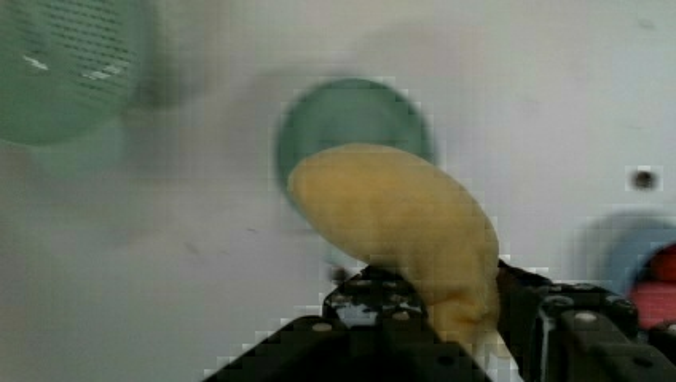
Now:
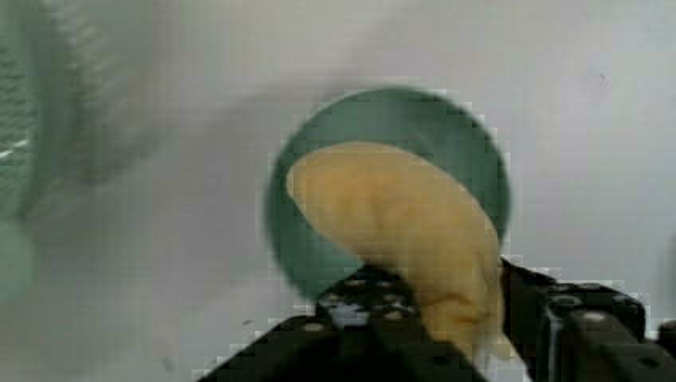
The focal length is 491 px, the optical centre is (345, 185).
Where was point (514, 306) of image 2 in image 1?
on the gripper
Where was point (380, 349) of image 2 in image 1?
on the gripper
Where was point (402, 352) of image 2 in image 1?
on the gripper
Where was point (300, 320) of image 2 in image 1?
on the gripper
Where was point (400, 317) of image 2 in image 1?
on the gripper
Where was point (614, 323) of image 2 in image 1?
on the gripper
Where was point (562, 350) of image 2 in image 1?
on the gripper
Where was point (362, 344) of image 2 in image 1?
on the gripper
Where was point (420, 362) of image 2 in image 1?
on the gripper
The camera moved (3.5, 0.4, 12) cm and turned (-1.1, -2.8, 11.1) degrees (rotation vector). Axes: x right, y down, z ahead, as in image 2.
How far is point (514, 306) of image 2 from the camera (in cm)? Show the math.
Same point in image 1: it moves with the camera, so can't triangulate
Depth by eye ≈ 14.8 cm
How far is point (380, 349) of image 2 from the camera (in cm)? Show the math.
Same point in image 1: it moves with the camera, so can't triangulate
Depth by eye ≈ 9.8 cm
